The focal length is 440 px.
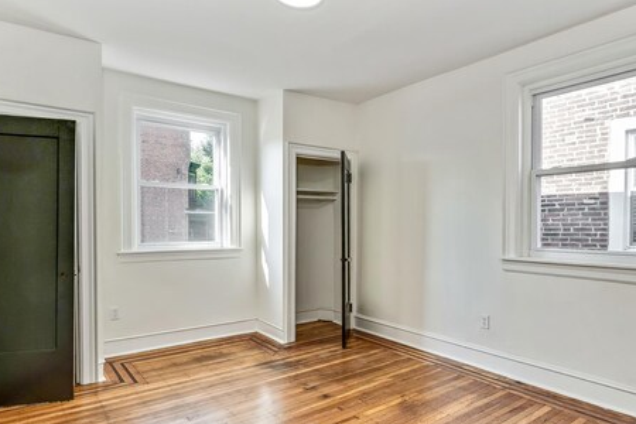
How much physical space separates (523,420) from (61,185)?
353 centimetres

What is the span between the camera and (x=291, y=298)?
15.0ft

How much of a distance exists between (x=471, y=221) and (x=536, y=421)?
5.49 feet

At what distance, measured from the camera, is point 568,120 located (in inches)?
127

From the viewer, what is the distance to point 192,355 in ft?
13.7

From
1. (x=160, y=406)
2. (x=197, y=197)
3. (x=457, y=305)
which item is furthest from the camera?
(x=197, y=197)

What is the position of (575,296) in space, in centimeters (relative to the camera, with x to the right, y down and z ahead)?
(186, 61, 303)

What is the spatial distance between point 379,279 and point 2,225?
3.37 m

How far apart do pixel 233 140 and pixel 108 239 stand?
1.62 m

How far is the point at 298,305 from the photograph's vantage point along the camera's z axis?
5.48 metres

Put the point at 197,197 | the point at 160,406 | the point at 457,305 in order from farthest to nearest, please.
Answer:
the point at 197,197 > the point at 457,305 > the point at 160,406

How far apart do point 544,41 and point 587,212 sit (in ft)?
4.36

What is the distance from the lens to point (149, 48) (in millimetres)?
3620

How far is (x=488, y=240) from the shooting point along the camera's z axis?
3.63 metres

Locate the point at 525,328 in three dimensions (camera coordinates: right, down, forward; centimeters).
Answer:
(165, 93, 335)

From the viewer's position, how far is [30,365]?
311 centimetres

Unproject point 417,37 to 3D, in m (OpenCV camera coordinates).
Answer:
(0.76, -1.31, 3.28)

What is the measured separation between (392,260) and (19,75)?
3560 mm

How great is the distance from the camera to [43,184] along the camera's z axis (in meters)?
3.17

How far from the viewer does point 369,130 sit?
4960mm

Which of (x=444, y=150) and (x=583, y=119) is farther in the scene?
(x=444, y=150)

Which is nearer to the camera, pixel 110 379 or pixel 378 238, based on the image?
pixel 110 379
